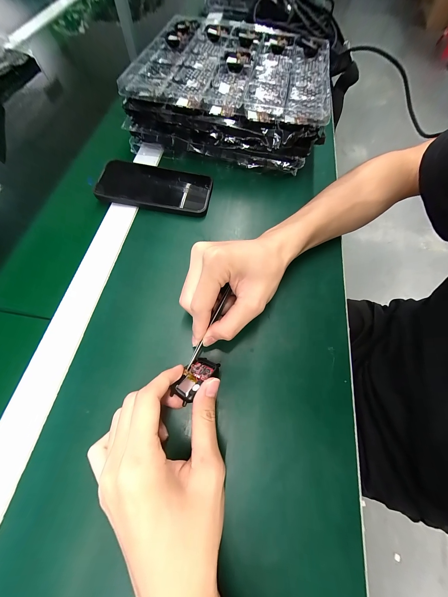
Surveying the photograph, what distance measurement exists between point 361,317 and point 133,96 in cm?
53.4

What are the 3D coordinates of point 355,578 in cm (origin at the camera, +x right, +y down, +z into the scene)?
(10.5, 22.4, 16.9)

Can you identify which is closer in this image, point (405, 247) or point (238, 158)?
point (238, 158)

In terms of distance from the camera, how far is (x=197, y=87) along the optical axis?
0.31 meters

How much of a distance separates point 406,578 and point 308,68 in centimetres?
143.9

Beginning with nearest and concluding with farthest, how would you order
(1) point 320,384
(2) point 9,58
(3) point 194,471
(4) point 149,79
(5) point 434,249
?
(3) point 194,471 → (1) point 320,384 → (4) point 149,79 → (2) point 9,58 → (5) point 434,249

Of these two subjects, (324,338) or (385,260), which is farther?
(385,260)

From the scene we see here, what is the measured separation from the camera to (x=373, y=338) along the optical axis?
15.98 inches

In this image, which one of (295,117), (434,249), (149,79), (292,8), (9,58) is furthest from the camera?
(434,249)

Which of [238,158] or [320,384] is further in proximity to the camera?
[238,158]

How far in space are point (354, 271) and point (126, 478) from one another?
141.1 centimetres

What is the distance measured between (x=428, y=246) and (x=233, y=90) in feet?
4.61

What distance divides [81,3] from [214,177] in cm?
106.9

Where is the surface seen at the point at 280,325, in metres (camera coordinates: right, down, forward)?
(0.065, 0.031, 0.244)

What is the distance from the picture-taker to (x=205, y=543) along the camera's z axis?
0.14 metres

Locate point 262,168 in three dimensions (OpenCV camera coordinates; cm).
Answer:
(6.2, -20.8, 34.0)

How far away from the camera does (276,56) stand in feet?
1.13

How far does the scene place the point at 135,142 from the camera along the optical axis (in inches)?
14.17

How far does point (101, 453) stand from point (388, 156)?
1.580ft

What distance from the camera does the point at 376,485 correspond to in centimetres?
33.2

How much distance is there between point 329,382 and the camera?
0.23m

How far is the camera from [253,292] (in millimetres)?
200

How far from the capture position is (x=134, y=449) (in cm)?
13.9
